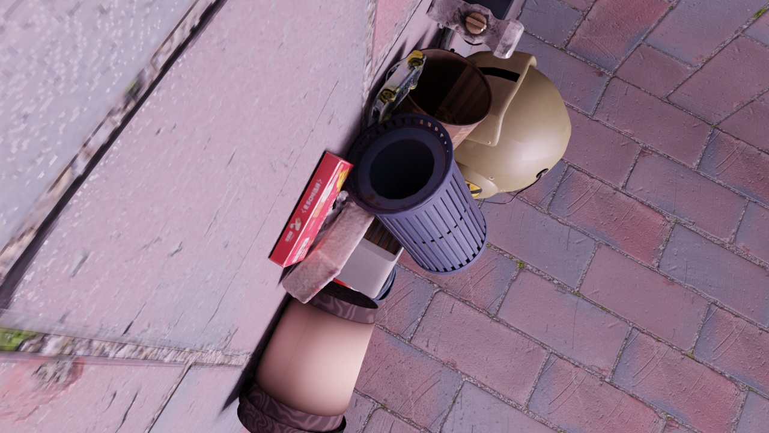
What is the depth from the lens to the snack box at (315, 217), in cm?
62.8
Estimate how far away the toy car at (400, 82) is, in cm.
67.6
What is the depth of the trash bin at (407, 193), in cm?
76.3
